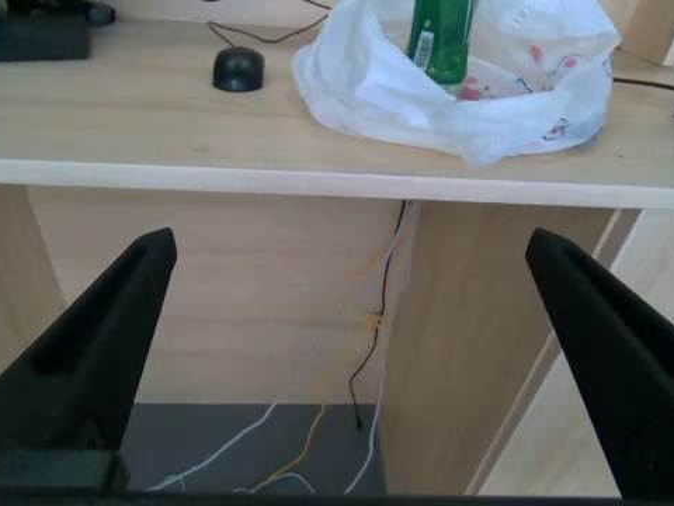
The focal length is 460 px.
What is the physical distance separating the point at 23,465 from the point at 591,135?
0.43 m

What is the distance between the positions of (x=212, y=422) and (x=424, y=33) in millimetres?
1004

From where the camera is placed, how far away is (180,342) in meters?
1.04

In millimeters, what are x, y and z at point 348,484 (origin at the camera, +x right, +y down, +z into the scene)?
(24, 544, 1066)

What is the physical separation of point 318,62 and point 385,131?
100 mm

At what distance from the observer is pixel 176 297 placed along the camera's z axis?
3.144ft

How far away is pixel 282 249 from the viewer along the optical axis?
889 millimetres

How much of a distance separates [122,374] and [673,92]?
0.64 meters

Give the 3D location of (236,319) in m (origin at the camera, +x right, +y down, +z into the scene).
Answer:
(-0.227, 0.148, 1.003)

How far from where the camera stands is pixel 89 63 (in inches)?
18.46

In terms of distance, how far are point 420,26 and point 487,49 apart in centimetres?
10.3

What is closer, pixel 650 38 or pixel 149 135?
pixel 149 135

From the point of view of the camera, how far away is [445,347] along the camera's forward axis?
27.99 inches

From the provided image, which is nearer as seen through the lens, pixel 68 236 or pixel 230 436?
pixel 68 236

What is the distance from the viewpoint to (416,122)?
0.31 metres

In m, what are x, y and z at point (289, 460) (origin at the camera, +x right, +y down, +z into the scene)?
(-0.117, 0.496, 1.079)

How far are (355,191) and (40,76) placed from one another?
341 mm

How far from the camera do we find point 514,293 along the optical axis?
1.696ft

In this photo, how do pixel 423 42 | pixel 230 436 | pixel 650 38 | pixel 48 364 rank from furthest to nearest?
pixel 230 436 > pixel 650 38 > pixel 423 42 > pixel 48 364

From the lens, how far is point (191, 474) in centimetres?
103.6

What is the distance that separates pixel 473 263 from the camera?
619 mm

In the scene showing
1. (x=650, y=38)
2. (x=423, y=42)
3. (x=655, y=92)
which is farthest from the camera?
(x=650, y=38)
